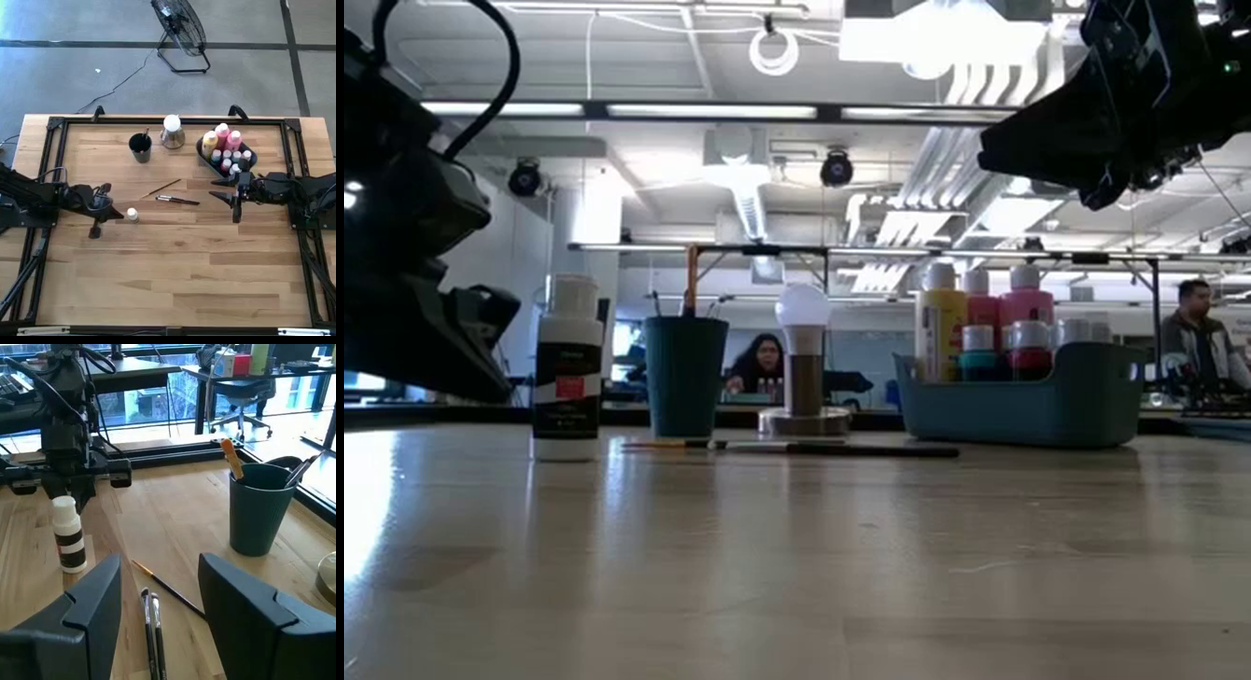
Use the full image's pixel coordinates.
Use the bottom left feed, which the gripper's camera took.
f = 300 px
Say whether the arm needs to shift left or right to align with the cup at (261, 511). Right
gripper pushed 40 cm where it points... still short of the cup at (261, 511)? No
